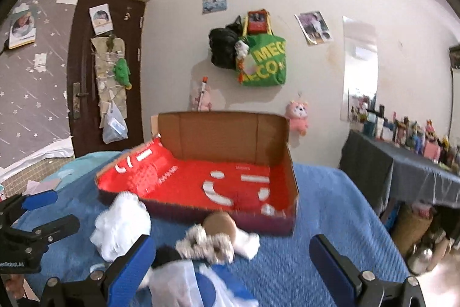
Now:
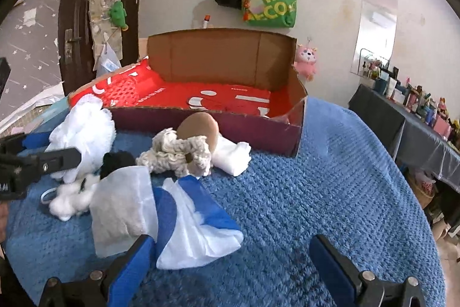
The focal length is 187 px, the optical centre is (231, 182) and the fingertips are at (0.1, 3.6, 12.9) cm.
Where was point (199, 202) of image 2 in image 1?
[229, 283]
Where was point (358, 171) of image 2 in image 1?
[342, 236]
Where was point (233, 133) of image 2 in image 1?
[246, 226]
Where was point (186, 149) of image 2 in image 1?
[215, 245]
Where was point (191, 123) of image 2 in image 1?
[215, 221]
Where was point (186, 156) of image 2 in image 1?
[215, 248]
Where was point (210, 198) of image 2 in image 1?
[235, 277]
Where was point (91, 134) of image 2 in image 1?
[137, 229]
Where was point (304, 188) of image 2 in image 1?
[298, 261]
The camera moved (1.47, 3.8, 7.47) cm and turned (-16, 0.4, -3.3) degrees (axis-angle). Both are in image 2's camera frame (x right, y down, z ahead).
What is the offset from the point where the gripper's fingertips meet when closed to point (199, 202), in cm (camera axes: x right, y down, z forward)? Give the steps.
In image 1: (229, 283)
Lens distortion: large, but it has little effect on this depth
Corrected for the turn = (229, 283) rotated by (16, -0.4, 3.3) degrees = (224, 223)
Shift in x = 224 - 199 = 25 px
Pixels from centre = 224 - 231 = -7 px
Depth = (focal length * move right - pixels from centre * move ahead) / shift = (187 * 1.47 - (-7) * 7.47) / 25 = (274.89 - (-52.29)) / 25 = 327.18 / 25 = 13.1 cm
Right of the camera = (x - centre x) * depth / focal length = (199 - 231) * 13.1 / 187 = -2.2 cm
Down from the camera = (y - centre y) * depth / focal length = (202 - 182) * 13.1 / 187 = 1.4 cm
From the fingertips = (right, down, depth) - fingertips = (-2.2, 1.4, 13.1) - (0.1, 3.6, 12.9) = (-2.3, -2.2, 0.2) cm
Between the fingers? no
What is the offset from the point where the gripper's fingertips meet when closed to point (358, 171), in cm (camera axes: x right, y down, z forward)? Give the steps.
In image 1: (342, 236)
Lens distortion: too large to triangulate
Estimated depth ~ 19.0 cm
Right of the camera ~ 15.6 cm
Down from the camera ~ -1.4 cm
From the fingertips = (right, down, depth) - fingertips = (15.6, -1.4, 19.0) - (0.1, 3.6, 12.9) = (15.5, -5.0, 6.1) cm
Between the fingers? no
